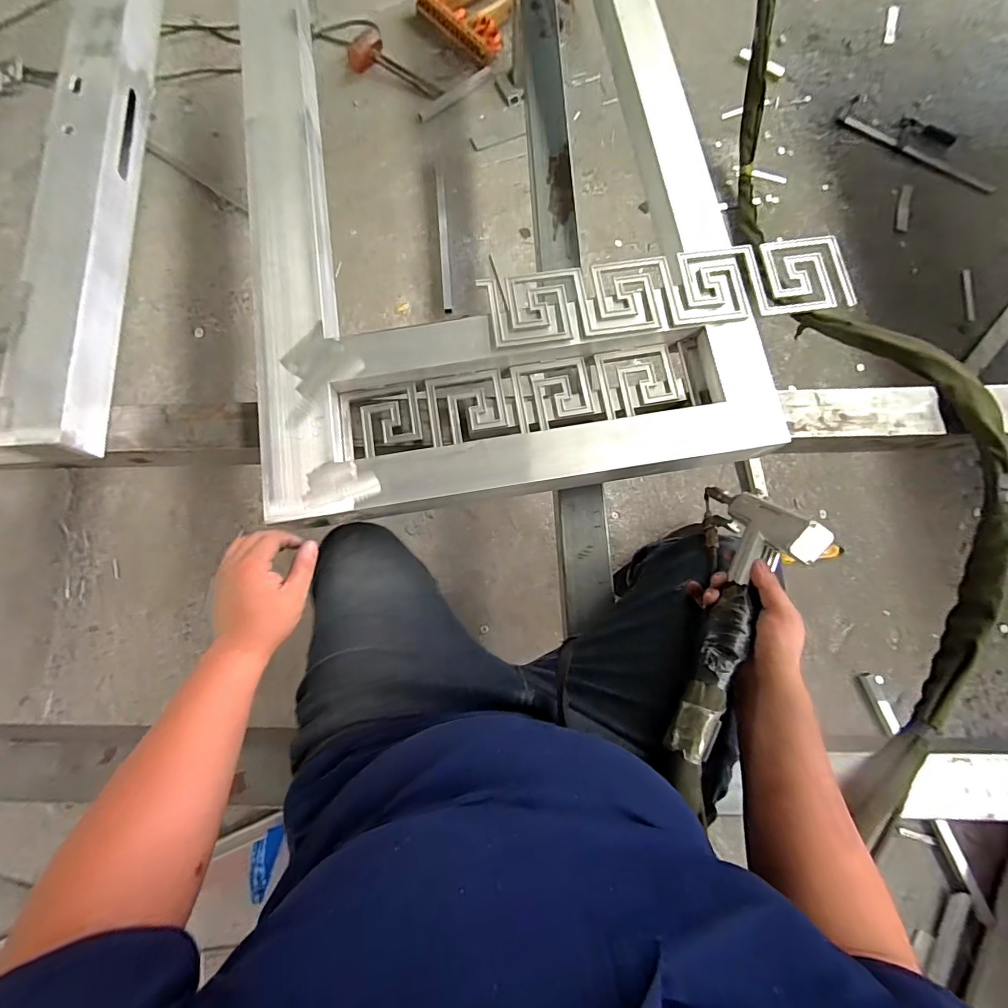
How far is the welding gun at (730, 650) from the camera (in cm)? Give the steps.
Edges: (809, 518), (676, 789)
Physical span ~ 32.8 cm
Span in the image = sqrt((809 - 676)**2 + (789 - 518)**2) = 302 px
Focal length ~ 450 px
Depth = focal length * physical span / span in the image = 450 * 32.8 / 302 = 48.9 cm
